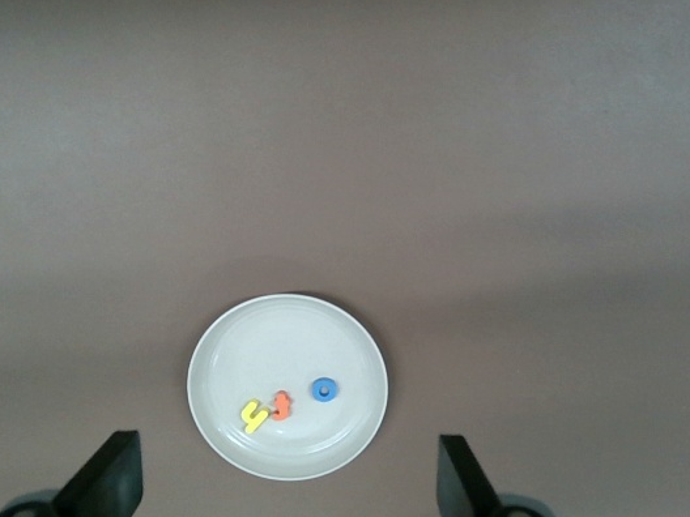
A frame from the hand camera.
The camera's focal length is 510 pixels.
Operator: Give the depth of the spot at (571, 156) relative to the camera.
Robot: 48.2 centimeters.
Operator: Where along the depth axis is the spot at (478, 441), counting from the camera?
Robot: 53.6 centimeters.
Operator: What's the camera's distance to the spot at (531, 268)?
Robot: 50.1 centimeters.
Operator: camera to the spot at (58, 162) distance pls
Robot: 47.5 centimeters.
